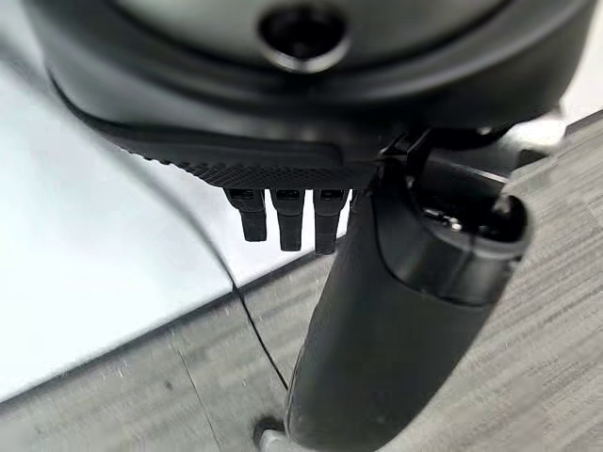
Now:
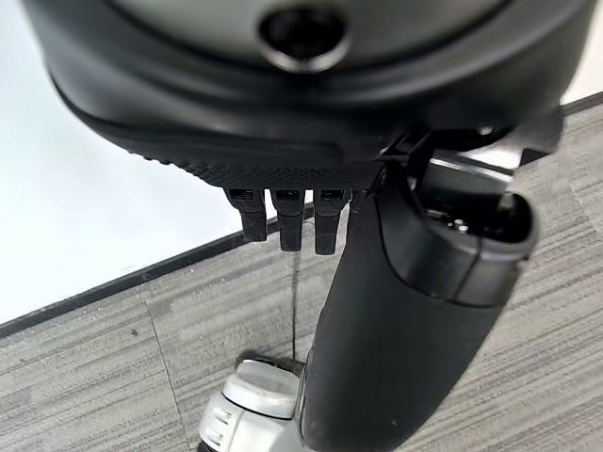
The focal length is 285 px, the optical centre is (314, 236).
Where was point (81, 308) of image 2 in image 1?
[105, 366]
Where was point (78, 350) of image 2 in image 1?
[106, 414]
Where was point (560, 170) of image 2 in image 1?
[571, 185]
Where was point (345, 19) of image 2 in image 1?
on the gripper
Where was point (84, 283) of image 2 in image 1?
[111, 339]
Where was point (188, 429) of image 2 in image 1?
out of view
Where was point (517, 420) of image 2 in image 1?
[562, 427]
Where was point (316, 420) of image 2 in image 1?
on the gripper
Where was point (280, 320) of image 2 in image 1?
hidden
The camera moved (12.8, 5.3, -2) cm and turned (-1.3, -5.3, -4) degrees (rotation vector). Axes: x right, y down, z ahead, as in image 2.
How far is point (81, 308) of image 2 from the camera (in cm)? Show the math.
Same point in image 1: (105, 366)
Lens distortion: small
With the camera's turn undone = (105, 366) rotated by (1.3, 5.3, 4) degrees = (137, 338)
Shift in x = 137 - 81 = 56 px
Pixels from centre = 137 - 314 = -177 px
Depth = (focal length * move right - pixels from centre * move ahead) / shift = (285 * 12.8 - (-177) * (-2)) / 56 = (3648 - 354) / 56 = 3294 / 56 = 58.8 cm
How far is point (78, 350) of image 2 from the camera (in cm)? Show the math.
Same point in image 1: (106, 414)
Lens distortion: small
With the camera's turn undone = (106, 414) rotated by (1.3, 5.3, 4) degrees = (136, 382)
Shift in x = 136 - 78 = 58 px
Pixels from centre = 136 - 314 = -178 px
Depth = (focal length * move right - pixels from centre * move ahead) / shift = (285 * 12.8 - (-178) * (-2)) / 58 = (3648 - 356) / 58 = 3292 / 58 = 56.8 cm
